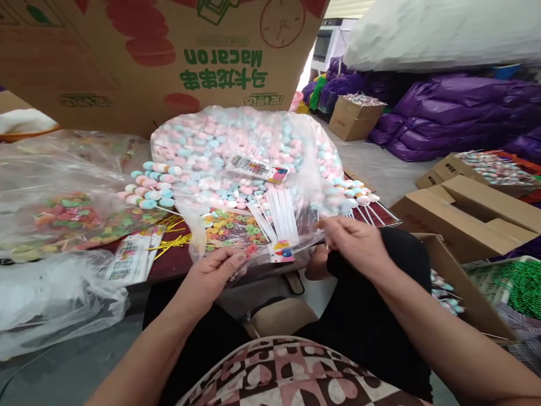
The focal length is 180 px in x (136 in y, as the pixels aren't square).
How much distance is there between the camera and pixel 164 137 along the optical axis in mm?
426

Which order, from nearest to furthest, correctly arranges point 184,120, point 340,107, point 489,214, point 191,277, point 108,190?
point 191,277 → point 108,190 → point 184,120 → point 489,214 → point 340,107

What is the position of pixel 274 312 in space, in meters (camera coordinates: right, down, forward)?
(0.012, 0.361, 0.439)

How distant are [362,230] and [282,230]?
18.5 cm

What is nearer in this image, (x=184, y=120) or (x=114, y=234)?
(x=114, y=234)

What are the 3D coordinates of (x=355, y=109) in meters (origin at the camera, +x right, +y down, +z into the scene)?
(0.776, -1.123, 1.599)

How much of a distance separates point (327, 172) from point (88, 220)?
0.544 meters

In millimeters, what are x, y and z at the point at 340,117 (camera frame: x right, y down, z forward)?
(717, -1150, 1796)

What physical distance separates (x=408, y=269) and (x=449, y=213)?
846mm

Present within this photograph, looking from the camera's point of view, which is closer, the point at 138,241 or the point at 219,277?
the point at 219,277

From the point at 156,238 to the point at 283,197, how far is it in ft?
1.002

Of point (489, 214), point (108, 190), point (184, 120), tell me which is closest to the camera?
point (108, 190)

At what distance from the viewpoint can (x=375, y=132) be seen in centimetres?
181.9

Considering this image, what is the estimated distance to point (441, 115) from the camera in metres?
1.302

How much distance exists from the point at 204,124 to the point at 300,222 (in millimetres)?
405

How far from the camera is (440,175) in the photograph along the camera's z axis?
1194mm

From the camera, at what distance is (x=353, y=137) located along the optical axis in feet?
6.153

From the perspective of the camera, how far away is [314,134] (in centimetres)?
47.9

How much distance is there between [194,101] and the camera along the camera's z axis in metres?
0.517

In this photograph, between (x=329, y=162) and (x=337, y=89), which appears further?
(x=337, y=89)

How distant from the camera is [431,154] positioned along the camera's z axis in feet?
5.080

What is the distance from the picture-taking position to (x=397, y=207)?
3.215 feet

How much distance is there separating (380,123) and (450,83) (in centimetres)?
54.6
